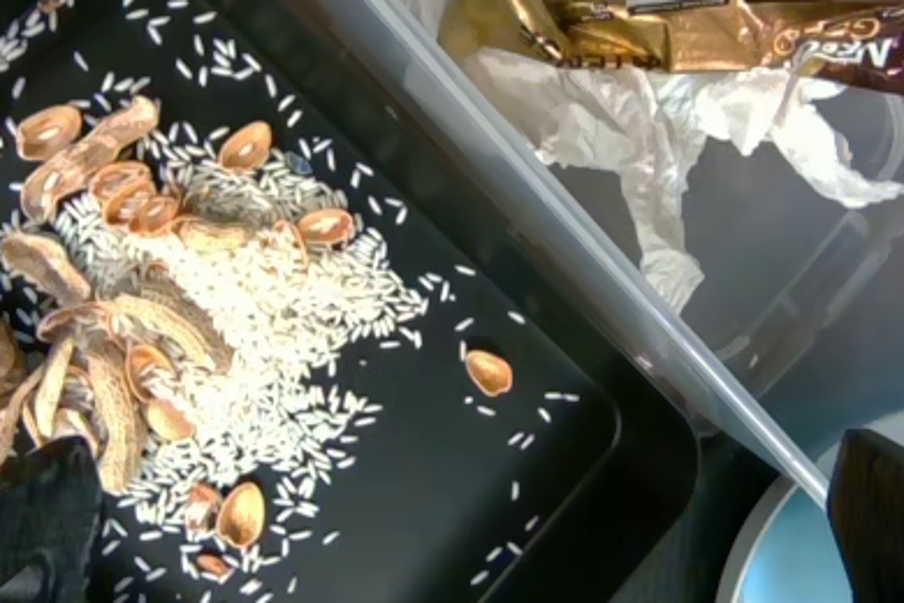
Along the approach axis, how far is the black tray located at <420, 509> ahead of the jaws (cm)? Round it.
12 centimetres
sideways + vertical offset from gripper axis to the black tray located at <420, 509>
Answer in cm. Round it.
2 centimetres left, then 14 centimetres down
